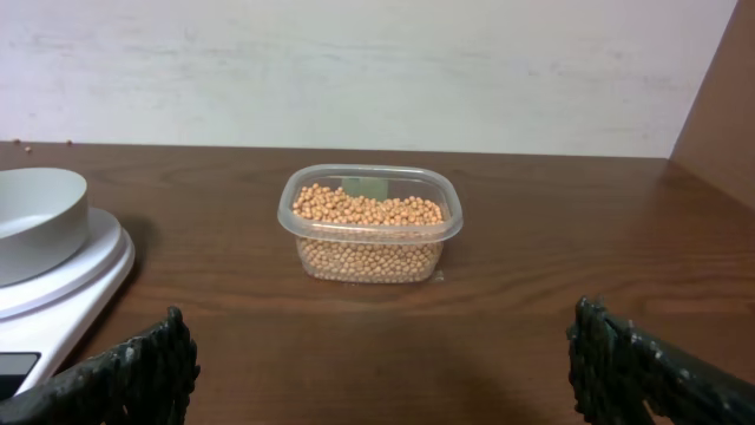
the white scale at (53, 302) L-R distance from jaws	Left 239 millimetres.
lateral correction for the bowl at (43, 193)	Left.
fingers to the bowl at (43, 193) forward along the tool axis	235 millimetres.
